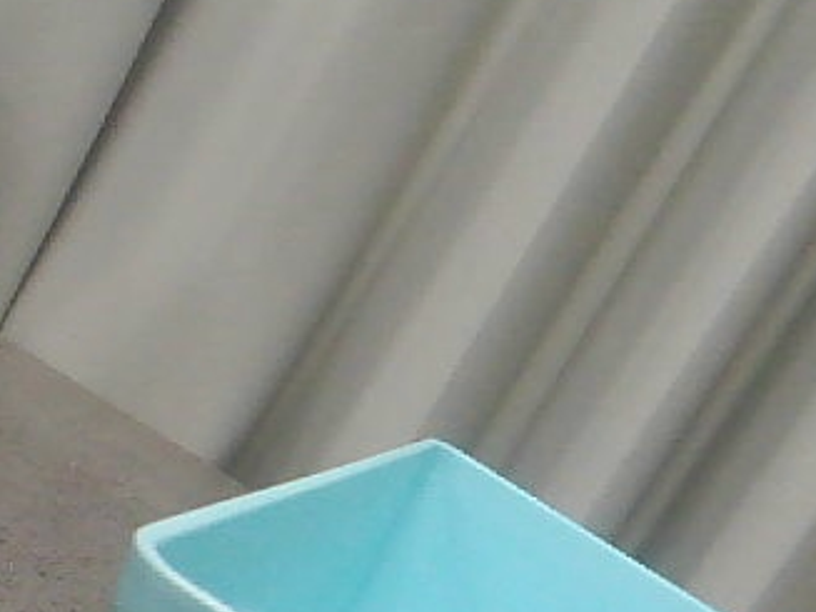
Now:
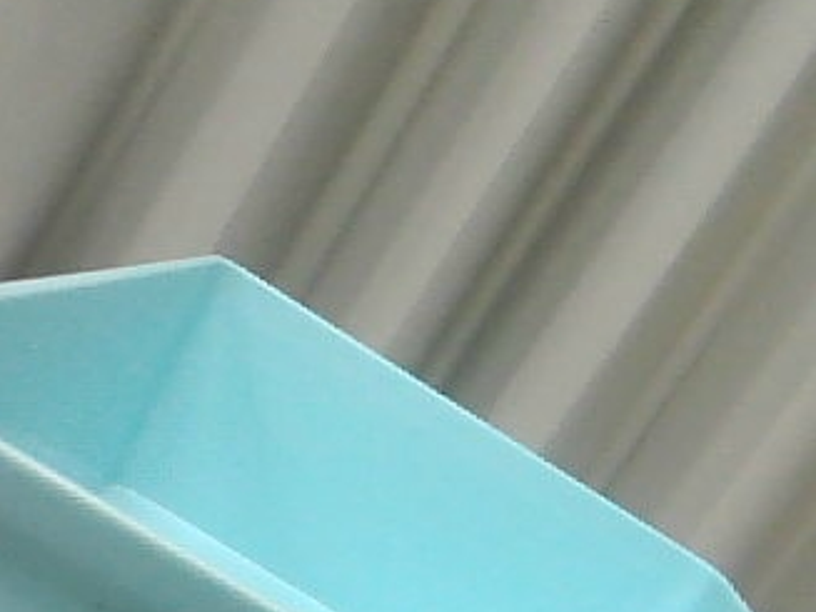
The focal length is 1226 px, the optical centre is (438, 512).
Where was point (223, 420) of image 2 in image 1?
[435, 592]
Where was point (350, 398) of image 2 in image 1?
[557, 571]
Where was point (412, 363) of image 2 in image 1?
[611, 529]
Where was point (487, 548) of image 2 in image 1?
out of view
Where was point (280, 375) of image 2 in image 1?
[490, 550]
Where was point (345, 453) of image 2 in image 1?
out of view
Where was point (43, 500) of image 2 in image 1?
out of view
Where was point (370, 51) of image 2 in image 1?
[571, 238]
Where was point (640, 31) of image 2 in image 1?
out of view
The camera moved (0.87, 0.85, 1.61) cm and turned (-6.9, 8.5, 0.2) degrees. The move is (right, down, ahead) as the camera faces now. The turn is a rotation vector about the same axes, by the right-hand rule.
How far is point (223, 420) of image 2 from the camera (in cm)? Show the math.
In image 1: (435, 592)
Lens distortion: small
Corrected for the turn = (435, 592) rotated by (6.9, -8.5, -0.2) degrees = (252, 444)
Shift in x = 252 - 223 = 29 px
Pixels from centre = 252 - 438 = -186 px
Depth = (focal length * move right - pixels from centre * move ahead) / shift = (1226 * 0.87 - (-186) * 1.61) / 29 = (1066.62 - (-299.46)) / 29 = 1366.08 / 29 = 47.1 cm
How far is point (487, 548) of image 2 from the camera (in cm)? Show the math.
In image 1: out of view, so can't triangulate
Estimated depth: about 47.3 cm
